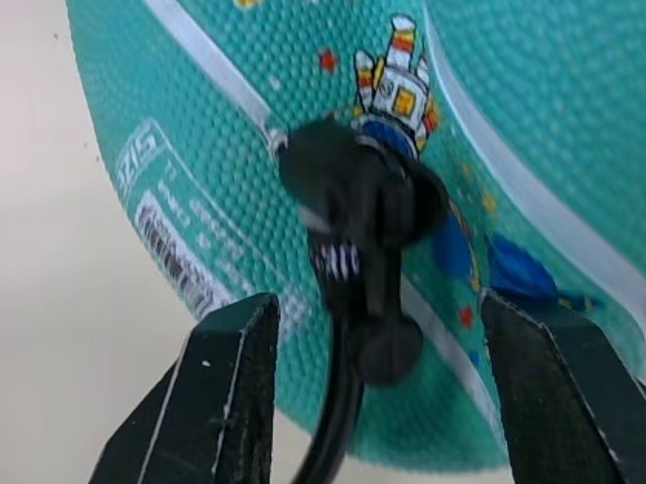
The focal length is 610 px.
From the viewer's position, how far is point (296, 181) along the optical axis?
0.337ft

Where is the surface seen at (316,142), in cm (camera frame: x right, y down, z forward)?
(-0.1, -1.6, 10.2)

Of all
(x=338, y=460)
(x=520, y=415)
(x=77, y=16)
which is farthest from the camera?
(x=77, y=16)

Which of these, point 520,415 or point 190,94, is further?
point 190,94

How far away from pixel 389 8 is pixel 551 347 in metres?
0.08

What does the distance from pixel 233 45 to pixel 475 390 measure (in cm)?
8.3

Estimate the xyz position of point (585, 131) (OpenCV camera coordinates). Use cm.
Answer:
(3.7, -1.5, 8.5)

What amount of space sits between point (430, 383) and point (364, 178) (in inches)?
1.81

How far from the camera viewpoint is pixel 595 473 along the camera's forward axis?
0.06 metres

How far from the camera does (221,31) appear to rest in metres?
0.12

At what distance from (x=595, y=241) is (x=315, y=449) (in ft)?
0.21

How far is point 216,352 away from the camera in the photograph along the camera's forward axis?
0.07 meters

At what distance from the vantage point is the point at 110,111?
5.45 inches

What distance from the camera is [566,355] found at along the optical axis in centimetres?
7.0

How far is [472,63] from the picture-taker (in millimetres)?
92

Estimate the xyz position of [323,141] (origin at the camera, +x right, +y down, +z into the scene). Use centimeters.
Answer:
(0.0, -1.7, 10.1)

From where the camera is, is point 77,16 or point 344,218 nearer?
point 344,218

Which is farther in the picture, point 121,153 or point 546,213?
point 121,153

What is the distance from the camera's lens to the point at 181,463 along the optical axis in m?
0.06

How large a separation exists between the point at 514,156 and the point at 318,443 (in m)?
0.06

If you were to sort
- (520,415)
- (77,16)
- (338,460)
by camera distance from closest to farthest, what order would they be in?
(520,415) → (338,460) → (77,16)

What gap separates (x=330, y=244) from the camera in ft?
0.34
